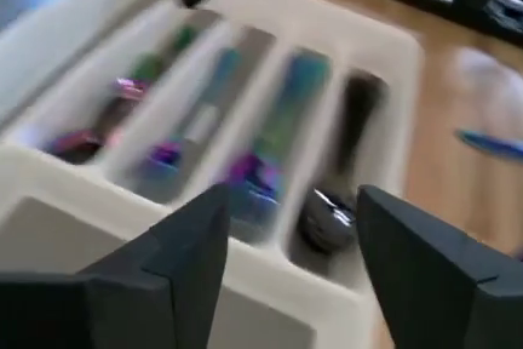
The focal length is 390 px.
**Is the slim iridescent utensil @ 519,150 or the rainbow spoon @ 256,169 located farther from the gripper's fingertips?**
slim iridescent utensil

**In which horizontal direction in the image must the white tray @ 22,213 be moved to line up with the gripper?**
right

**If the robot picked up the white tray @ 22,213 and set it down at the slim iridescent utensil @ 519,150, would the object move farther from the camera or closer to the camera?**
farther

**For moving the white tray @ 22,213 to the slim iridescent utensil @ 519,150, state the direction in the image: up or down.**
up

